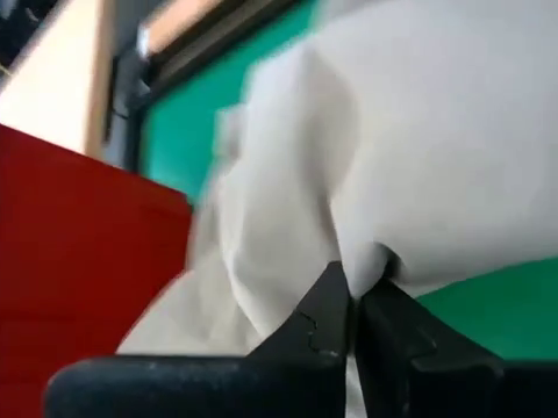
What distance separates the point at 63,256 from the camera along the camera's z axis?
0.23m

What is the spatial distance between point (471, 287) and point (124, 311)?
22.0 cm

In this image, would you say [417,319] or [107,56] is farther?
[107,56]

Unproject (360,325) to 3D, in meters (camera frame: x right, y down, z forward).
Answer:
(0.018, 0.026, 0.083)

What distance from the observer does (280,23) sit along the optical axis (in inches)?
14.89

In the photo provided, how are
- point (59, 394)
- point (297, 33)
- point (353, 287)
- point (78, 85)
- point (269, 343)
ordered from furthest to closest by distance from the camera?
1. point (78, 85)
2. point (297, 33)
3. point (353, 287)
4. point (269, 343)
5. point (59, 394)

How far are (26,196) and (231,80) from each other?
24.1cm

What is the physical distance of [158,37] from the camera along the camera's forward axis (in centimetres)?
51.1

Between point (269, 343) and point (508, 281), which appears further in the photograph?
point (508, 281)

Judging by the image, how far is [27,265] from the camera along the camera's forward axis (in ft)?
0.70

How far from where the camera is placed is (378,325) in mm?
70

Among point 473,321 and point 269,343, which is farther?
point 473,321

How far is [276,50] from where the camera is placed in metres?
0.37

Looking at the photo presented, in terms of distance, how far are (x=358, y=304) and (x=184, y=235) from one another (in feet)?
0.92

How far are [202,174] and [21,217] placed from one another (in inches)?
7.54

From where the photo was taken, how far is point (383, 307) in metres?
0.07

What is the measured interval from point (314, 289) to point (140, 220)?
247 millimetres

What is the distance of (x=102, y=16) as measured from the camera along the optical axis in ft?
1.99

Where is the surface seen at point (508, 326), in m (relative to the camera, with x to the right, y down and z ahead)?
(0.126, 0.065, 0.196)

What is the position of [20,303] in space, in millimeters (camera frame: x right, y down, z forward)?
(-135, 50, 203)

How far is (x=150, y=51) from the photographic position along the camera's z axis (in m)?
0.51

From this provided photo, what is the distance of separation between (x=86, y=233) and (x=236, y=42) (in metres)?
0.27

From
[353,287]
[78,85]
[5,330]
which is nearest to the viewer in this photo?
[353,287]
